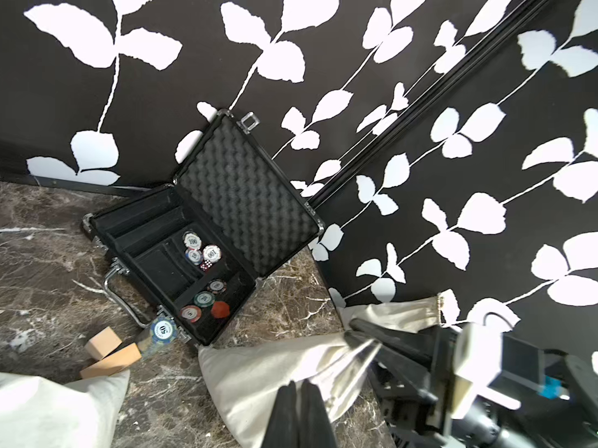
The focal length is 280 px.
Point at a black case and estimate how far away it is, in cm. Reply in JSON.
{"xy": [229, 197], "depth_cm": 61.0}
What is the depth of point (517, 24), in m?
0.652
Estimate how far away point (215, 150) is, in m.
0.576
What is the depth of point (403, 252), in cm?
83.0
